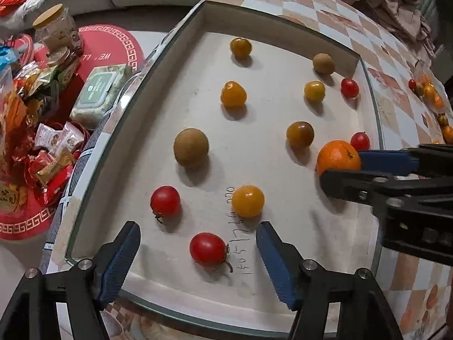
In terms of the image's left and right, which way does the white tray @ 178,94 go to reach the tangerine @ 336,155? right
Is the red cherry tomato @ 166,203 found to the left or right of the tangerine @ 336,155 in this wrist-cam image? left
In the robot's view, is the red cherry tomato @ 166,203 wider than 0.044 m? no
